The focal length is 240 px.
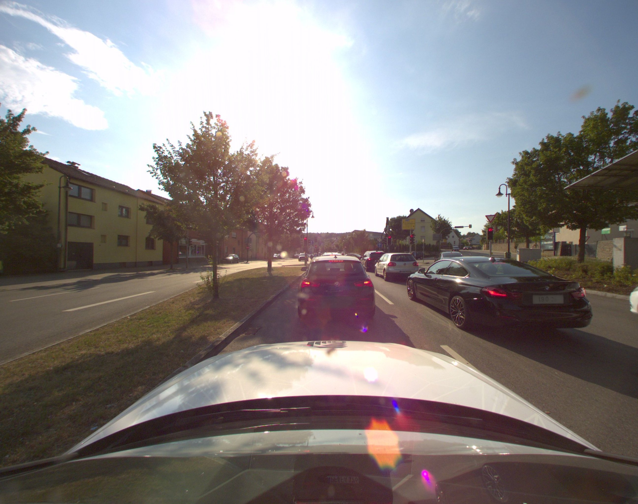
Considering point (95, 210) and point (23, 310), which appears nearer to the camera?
point (23, 310)

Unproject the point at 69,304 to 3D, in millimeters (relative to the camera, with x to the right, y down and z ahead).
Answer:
(-7883, 1654, 7416)

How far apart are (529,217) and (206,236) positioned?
3309 centimetres

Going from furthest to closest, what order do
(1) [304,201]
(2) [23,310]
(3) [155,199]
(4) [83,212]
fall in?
(3) [155,199]
(4) [83,212]
(1) [304,201]
(2) [23,310]

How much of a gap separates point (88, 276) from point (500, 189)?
3127cm

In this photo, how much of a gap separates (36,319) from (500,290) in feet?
33.1

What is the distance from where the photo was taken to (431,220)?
67.7 m

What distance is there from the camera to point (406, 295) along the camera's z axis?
26.7 ft

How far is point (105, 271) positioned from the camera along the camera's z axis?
19299mm

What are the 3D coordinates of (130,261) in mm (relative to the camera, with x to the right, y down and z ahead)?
(-19073, 1065, 23565)

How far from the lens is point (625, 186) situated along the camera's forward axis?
10106 millimetres

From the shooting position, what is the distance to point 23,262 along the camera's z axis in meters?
15.5

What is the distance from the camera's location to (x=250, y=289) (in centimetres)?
914

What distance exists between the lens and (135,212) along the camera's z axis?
79.1 feet

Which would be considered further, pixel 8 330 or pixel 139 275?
pixel 139 275

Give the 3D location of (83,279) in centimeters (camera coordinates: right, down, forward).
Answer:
(-1486, 178, 1480)

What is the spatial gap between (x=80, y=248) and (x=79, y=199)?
379 cm

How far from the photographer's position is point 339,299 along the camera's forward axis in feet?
15.9

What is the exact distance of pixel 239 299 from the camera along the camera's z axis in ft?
23.7

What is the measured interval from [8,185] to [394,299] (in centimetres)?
1779

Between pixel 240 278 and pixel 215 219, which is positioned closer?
pixel 215 219

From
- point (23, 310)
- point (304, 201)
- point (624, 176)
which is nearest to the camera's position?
point (23, 310)

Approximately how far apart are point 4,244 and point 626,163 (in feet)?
104
